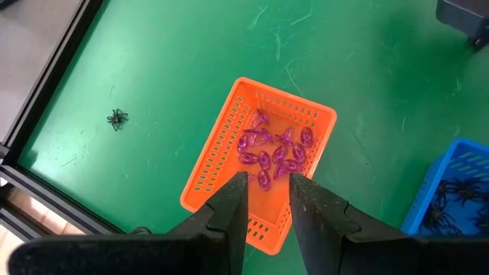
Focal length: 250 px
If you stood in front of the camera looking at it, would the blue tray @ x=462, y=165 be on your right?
no
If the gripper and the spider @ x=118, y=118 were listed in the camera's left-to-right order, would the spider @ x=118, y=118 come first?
yes
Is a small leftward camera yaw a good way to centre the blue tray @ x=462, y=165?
no
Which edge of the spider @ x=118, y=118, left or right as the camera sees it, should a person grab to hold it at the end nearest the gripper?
right
